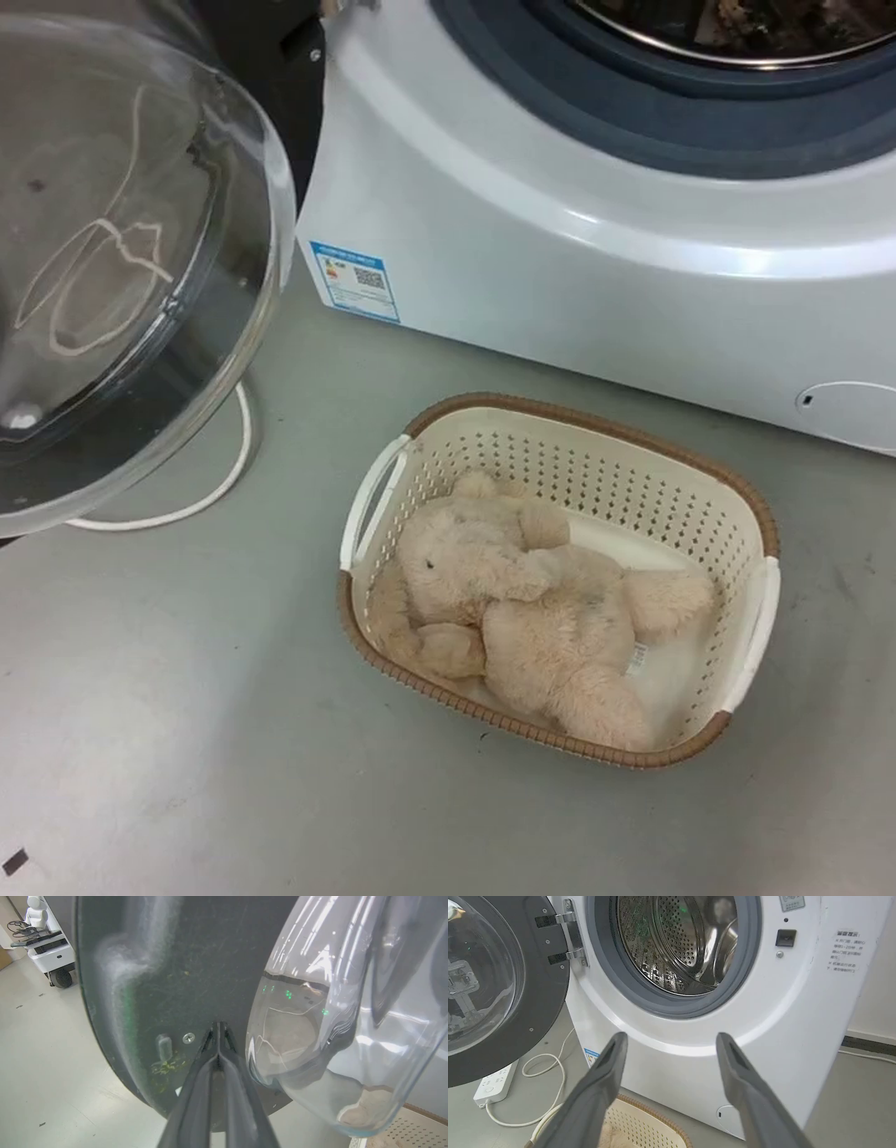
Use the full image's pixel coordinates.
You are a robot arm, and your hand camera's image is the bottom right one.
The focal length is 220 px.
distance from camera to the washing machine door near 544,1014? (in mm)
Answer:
~471mm
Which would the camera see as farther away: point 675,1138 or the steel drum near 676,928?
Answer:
The steel drum near 676,928
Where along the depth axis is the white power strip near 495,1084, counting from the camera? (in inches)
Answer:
~28.3in
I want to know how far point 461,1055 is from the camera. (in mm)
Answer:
~387mm
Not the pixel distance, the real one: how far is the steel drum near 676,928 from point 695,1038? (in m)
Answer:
~0.406m
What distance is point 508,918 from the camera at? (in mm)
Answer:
~369mm
